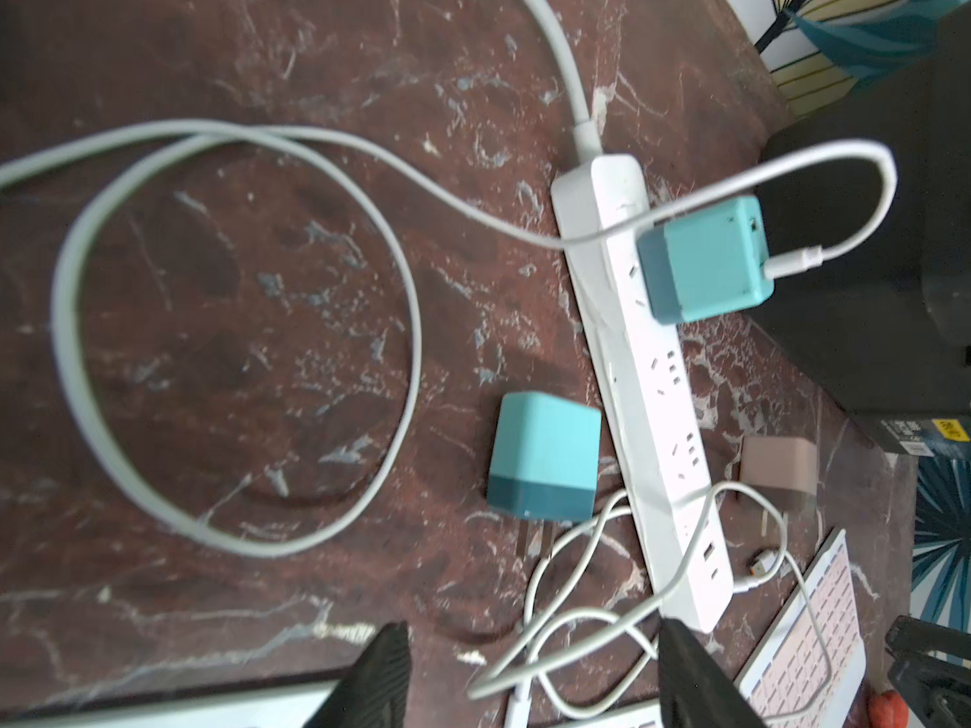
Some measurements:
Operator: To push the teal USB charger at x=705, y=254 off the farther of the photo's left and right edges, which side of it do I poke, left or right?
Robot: right
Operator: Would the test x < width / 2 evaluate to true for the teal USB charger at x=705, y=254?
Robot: no
